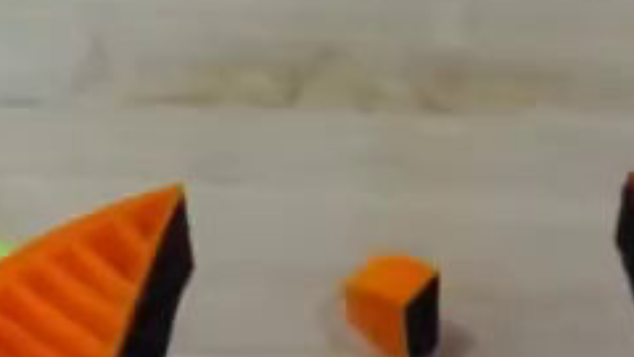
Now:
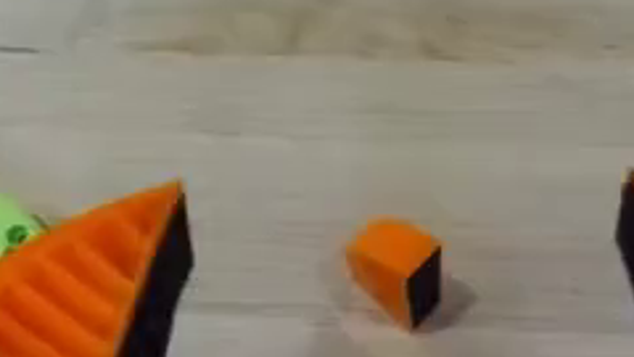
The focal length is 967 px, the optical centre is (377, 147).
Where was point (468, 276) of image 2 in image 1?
[466, 320]
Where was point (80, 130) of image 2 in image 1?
[79, 179]
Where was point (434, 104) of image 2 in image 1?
[431, 154]
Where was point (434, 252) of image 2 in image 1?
[432, 281]
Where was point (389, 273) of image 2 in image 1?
[386, 304]
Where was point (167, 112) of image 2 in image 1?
[167, 161]
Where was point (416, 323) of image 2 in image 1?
out of view
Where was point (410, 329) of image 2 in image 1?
out of view
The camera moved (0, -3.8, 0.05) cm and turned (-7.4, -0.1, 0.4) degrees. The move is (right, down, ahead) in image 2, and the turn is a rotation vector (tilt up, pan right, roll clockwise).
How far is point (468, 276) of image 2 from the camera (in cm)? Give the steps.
Same point in image 1: (466, 320)
Lens distortion: small
Without the rotation = (466, 320) rotated by (7.4, 0.1, -0.4) degrees = (467, 193)
Disparity in y = 193 - 276 = -83 px
Pixels from centre = 193 - 147 = 46 px
Depth = (focal length * move down - pixels from centre * move ahead) / disparity = (967 * (-3.8) - 46 * 0.05) / (-83) = (-3674.6 - 2.3) / (-83) = -3676.9 / (-83) = 44.3 cm
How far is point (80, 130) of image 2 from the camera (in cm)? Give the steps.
Same point in image 1: (79, 179)
Lens distortion: small
Without the rotation = (79, 179) rotated by (7.4, 0.1, -0.4) degrees = (79, 56)
Disparity in y = 56 - 130 = -74 px
Pixels from centre = 56 - 147 = -91 px
Depth = (focal length * move down - pixels from centre * move ahead) / disparity = (967 * (-3.8) - (-91) * 0.05) / (-74) = (-3674.6 - (-4.55)) / (-74) = -3670.05 / (-74) = 49.6 cm
